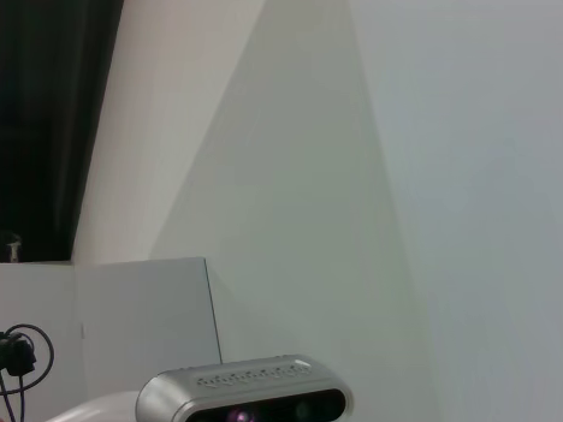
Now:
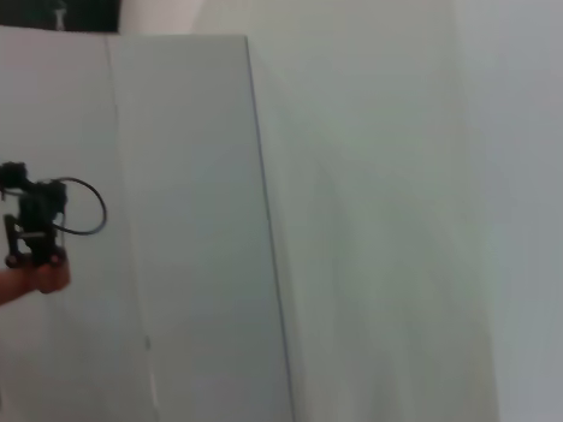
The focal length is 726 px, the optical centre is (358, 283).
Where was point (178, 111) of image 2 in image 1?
[143, 329]
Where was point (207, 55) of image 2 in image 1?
[170, 278]
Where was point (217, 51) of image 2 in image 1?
[179, 274]
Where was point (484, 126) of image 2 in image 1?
[430, 322]
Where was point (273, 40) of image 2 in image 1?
[233, 262]
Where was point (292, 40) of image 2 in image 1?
[252, 261]
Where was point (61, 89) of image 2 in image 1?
[33, 317]
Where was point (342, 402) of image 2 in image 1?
out of view
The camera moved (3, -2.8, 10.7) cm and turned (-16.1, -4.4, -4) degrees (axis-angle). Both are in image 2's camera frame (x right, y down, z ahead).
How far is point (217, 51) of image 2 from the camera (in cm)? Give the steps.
Same point in image 1: (179, 274)
Lens distortion: small
With the camera's turn undone = (179, 274) rotated by (16.1, 4.4, 4) degrees = (239, 54)
Parallax in x = 239 - 217 = 22 px
Pixels from centre = 239 - 358 = -119 px
Depth = (focal length * move right - pixels from centre * move ahead) / parallax = (726 * 3 - (-119) * 10.7) / 22 = (2178 - (-1273.3)) / 22 = 3451.3 / 22 = 156.9 cm
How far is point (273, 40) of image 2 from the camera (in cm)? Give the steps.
Same point in image 1: (233, 262)
Lens distortion: small
With the camera's turn undone = (233, 262) rotated by (16.1, 4.4, 4) degrees = (294, 45)
Parallax in x = 294 - 273 = 21 px
Pixels from centre = 294 - 358 = -64 px
Depth = (focal length * move right - pixels from centre * move ahead) / parallax = (726 * 3 - (-64) * 10.7) / 21 = (2178 - (-684.8)) / 21 = 2862.8 / 21 = 136.3 cm
